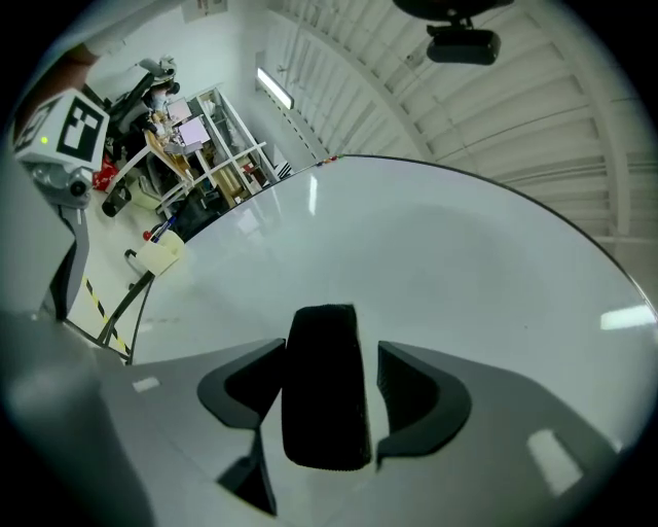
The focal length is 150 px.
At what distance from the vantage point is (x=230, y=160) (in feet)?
6.08

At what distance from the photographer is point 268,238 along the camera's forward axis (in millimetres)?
269

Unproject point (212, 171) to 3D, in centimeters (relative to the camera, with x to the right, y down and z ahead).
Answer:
(-177.6, -138.6, 178.5)

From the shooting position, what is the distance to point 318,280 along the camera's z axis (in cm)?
17.8

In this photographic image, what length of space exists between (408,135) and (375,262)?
1.78m

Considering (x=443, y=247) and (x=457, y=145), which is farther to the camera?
(x=457, y=145)

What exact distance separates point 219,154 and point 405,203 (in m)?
4.23

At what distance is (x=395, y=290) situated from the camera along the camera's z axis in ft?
0.48

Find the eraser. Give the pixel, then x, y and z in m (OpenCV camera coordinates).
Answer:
[324,383], at (-0.004, 0.081, 0.090)

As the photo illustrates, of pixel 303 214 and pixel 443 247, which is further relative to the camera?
pixel 303 214

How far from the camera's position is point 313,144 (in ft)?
8.37

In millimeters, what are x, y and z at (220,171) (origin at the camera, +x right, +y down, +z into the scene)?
(-1650, -1384, 1829)

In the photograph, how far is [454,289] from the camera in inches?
5.11

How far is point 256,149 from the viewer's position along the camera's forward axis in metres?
2.02

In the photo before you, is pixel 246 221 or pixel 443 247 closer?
pixel 443 247

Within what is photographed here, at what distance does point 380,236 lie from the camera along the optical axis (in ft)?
0.67

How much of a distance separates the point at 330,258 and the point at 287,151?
3.67m

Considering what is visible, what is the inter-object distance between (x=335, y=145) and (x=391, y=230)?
2.88m
